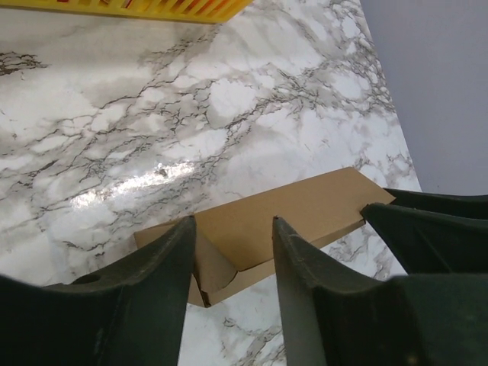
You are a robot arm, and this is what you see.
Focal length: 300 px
Prompt: Is the basket near (166, 11) right of the gripper or left of it? Reply in plain English.
Response: For alignment with the basket near (166, 11), the direction of travel is left.

Prompt: For this image, determine the depth of the brown cardboard paper box near (322, 205). Answer in cm. Reply in plain English.
Response: Measured from the camera, the brown cardboard paper box near (322, 205) is 22.7 cm away.

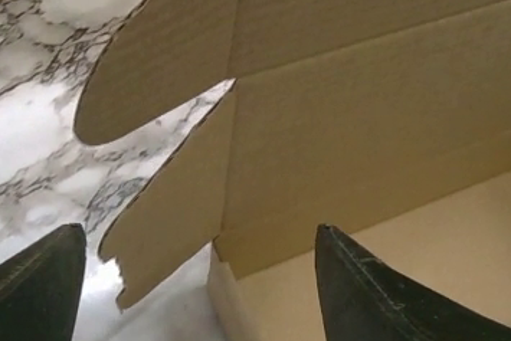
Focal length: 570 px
Prompt: Is the brown cardboard paper box near (412, 25) right of the gripper or left of it? Reply in plain English.
Response: For alignment with the brown cardboard paper box near (412, 25), the direction of travel is right.

Prompt: For this image, determine the depth of the brown cardboard paper box near (412, 25). Answer in cm. Reply in plain English.
Response: Measured from the camera, the brown cardboard paper box near (412, 25) is 13.7 cm away.

